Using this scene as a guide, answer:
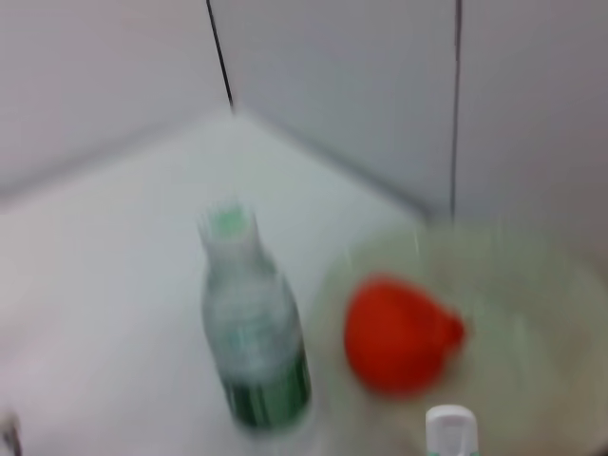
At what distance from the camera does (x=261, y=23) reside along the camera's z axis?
0.681m

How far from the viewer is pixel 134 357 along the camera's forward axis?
48.2cm

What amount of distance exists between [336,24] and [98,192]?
1.102ft

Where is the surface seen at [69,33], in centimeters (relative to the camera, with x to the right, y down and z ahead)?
(-28.3, -23.1, 68.5)

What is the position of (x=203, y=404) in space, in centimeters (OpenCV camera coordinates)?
(-8.1, 13.3, 43.8)

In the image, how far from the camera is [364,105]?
0.603 metres

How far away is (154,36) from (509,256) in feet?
1.727

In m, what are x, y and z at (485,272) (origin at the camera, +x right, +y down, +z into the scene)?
(0.145, 0.036, 0.477)

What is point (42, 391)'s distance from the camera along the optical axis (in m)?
0.467

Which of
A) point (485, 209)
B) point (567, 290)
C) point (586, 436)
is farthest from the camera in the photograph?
point (485, 209)

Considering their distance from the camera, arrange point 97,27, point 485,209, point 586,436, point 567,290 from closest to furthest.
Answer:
1. point 586,436
2. point 567,290
3. point 485,209
4. point 97,27

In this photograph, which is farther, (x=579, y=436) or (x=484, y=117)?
(x=484, y=117)

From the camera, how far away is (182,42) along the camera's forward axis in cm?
76.6

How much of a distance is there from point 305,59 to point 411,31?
0.563 ft

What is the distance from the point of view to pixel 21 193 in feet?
2.300

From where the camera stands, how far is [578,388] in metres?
0.392

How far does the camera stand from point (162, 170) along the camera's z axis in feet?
2.297

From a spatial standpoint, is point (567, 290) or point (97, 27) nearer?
point (567, 290)

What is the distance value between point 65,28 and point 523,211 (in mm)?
550

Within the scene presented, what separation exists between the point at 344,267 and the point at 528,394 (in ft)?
0.519

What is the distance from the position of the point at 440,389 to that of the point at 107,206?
0.426 meters

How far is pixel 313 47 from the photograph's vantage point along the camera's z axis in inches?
24.61

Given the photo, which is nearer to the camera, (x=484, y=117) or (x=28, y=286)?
(x=484, y=117)
